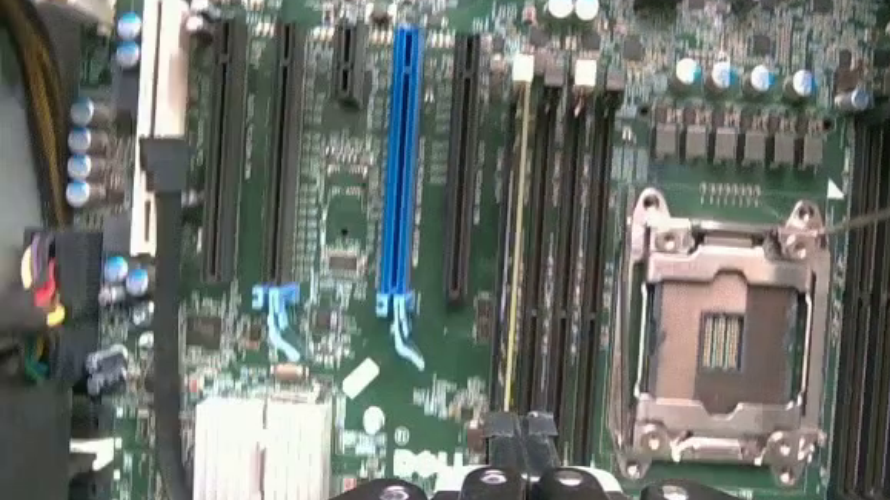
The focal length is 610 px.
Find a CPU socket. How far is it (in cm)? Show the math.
Pixel: (724, 326)
Endpoints: (713, 461), (727, 223)
Span in the image = √((727 − 713)² + (461 − 223)²) = 238 px
Real span ≈ 8.5 cm
Distance = focal length × real span / span in the image = 610 × 8.5 / 238 = 21.8 cm
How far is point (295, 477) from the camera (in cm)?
20.9
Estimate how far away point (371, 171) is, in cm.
21.4
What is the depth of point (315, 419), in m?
0.210
